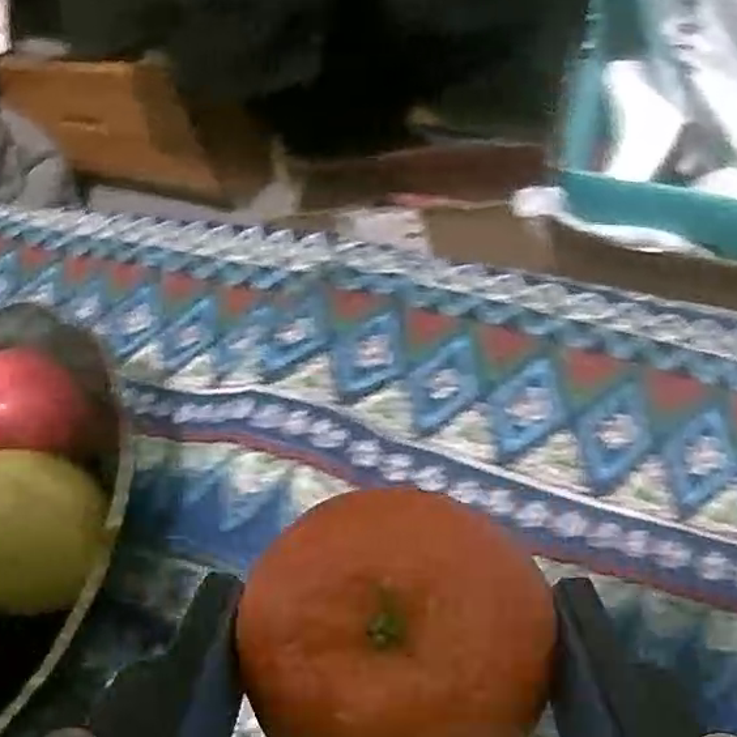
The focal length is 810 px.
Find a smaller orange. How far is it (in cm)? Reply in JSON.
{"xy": [395, 639], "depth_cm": 9.4}
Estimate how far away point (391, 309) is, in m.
0.351
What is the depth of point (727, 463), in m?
0.301
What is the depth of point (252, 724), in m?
0.272
